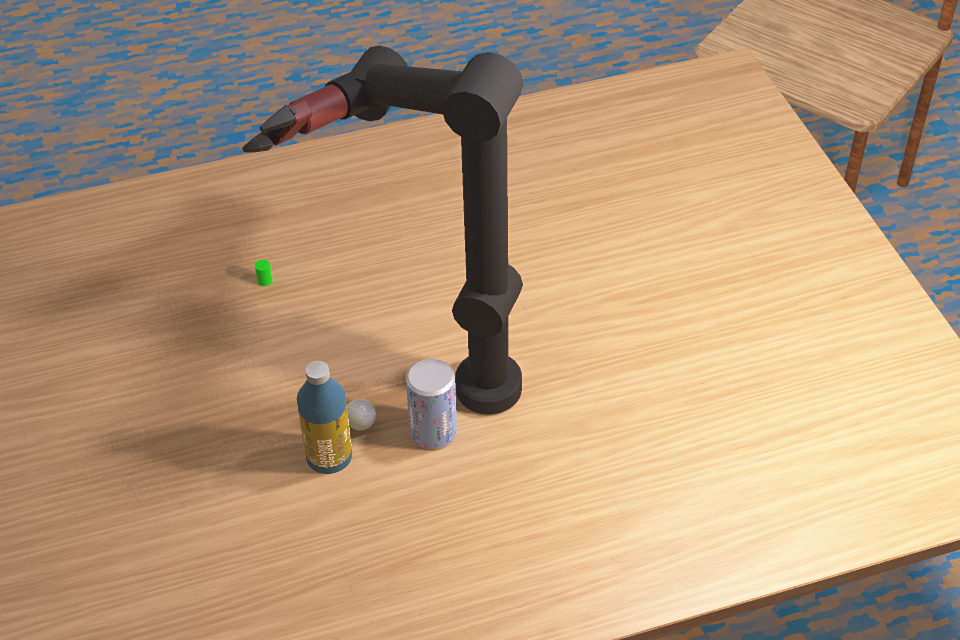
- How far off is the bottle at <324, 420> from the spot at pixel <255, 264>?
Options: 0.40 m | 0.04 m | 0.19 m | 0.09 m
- 0.40 m
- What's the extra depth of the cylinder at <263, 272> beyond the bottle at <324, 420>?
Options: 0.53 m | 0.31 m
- 0.31 m
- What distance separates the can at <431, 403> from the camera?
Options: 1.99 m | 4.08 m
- 1.99 m
